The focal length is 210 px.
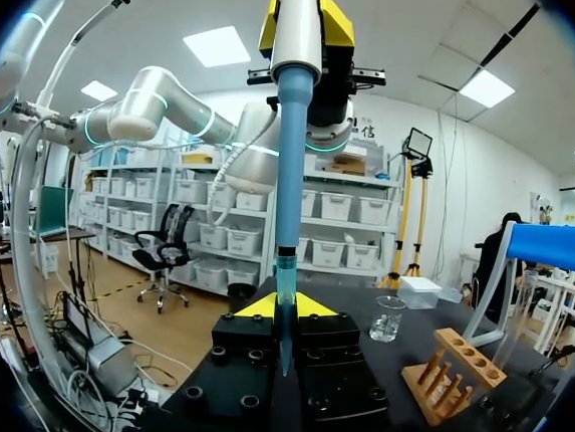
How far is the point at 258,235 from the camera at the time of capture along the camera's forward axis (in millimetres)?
1929

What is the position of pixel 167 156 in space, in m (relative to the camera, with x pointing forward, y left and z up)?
(2.188, 1.449, 0.722)

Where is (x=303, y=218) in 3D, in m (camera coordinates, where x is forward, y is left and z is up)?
(1.879, -0.142, -0.021)

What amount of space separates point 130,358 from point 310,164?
6.722 ft

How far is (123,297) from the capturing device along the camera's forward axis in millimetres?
1481

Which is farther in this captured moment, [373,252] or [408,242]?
[408,242]

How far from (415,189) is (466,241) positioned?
109.3 cm

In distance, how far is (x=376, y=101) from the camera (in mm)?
2261

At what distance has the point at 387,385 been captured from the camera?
8.27 inches

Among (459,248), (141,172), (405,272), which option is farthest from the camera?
(141,172)

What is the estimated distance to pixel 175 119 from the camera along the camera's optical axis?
18.99 inches

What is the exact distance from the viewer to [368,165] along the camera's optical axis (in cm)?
226.9

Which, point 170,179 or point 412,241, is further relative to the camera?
point 170,179

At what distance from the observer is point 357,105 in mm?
2296

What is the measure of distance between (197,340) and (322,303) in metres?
1.234

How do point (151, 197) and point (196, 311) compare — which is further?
point (151, 197)

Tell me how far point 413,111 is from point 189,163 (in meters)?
2.865

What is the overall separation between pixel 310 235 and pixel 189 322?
1426 mm

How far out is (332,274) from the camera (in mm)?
2063

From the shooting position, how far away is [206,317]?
62.44 inches

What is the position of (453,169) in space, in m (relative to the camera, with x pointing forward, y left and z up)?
(2.111, -2.178, 0.618)

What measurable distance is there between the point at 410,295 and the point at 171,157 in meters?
2.654

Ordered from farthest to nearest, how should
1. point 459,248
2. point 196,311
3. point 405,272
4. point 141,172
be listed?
point 141,172, point 459,248, point 405,272, point 196,311
